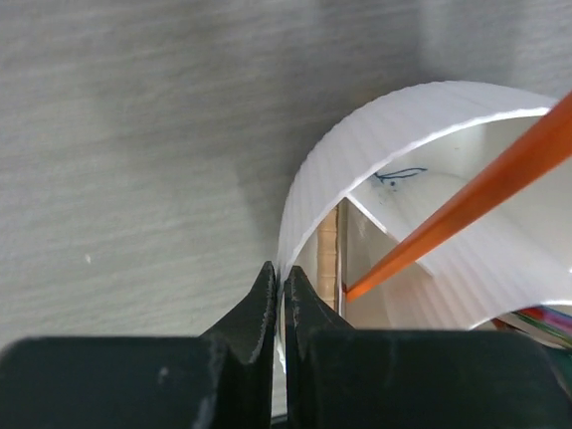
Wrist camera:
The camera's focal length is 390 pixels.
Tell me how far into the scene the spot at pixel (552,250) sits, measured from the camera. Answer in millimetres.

162 mm

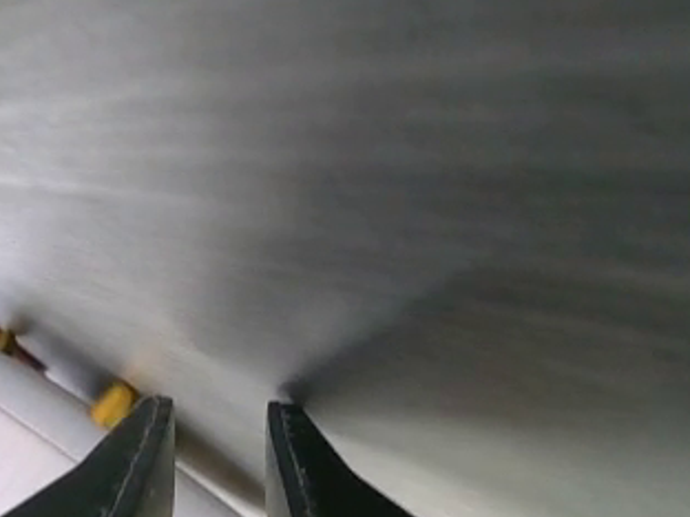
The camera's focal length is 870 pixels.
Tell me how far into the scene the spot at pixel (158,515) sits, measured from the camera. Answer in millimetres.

117 mm

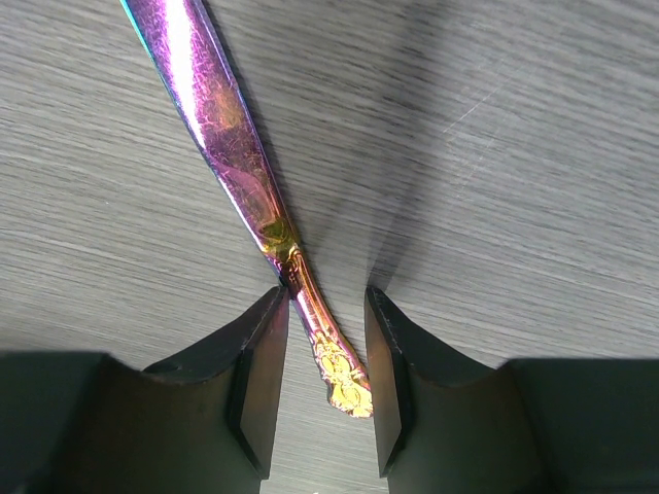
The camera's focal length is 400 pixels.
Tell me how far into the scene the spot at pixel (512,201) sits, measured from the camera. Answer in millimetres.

118 mm

